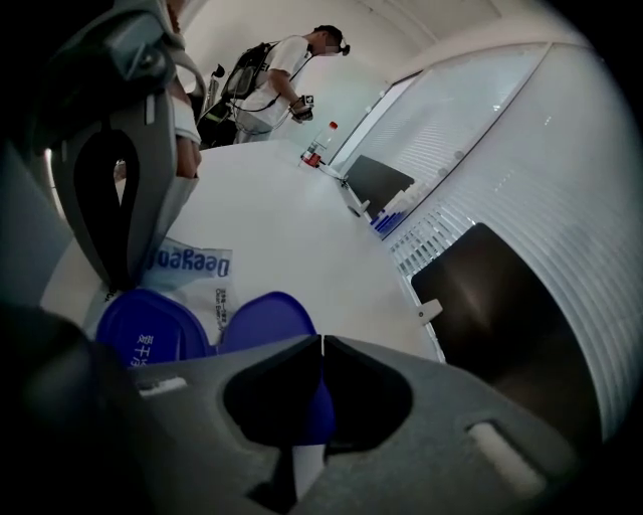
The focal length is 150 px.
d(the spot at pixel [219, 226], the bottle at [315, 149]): 52 cm
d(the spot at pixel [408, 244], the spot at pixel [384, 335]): 37 cm
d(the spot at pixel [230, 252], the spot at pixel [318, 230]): 18 cm
